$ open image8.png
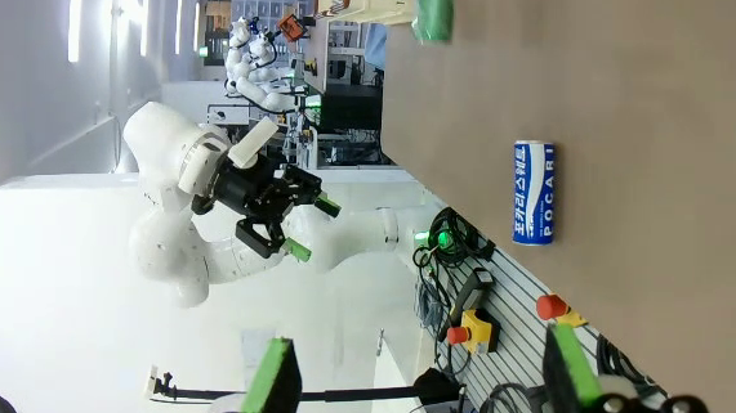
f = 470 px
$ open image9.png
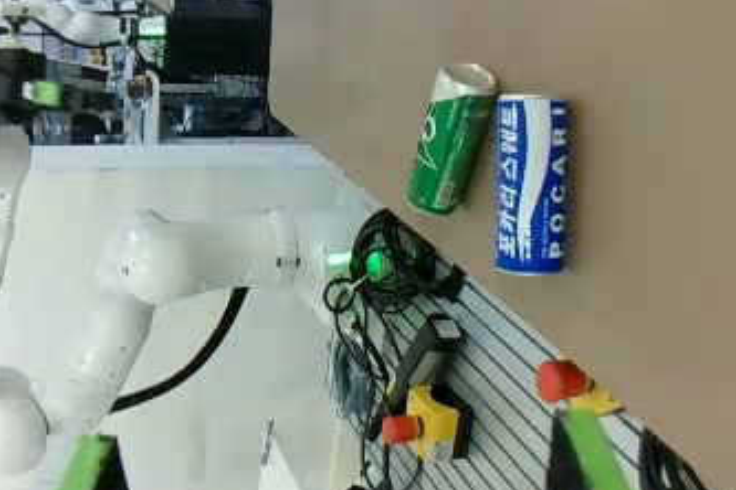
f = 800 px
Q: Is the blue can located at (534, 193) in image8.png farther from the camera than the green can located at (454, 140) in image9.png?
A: No.
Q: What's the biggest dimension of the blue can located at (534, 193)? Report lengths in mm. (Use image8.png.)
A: Approximately 130 millimetres.
